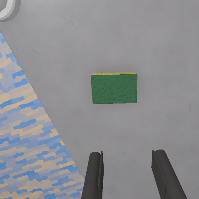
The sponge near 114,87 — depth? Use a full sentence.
The sponge near 114,87 sits 32.4 cm from the camera.
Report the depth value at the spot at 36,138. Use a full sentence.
The distance between the lens and the spot at 36,138 is 134.2 cm.
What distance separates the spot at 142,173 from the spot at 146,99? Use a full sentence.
The distance of the spot at 142,173 from the spot at 146,99 is about 21.0 cm.
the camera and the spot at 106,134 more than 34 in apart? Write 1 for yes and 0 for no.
0
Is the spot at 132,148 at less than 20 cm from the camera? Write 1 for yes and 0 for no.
0
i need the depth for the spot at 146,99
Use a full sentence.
From the lens, the spot at 146,99 is about 35.5 cm away.
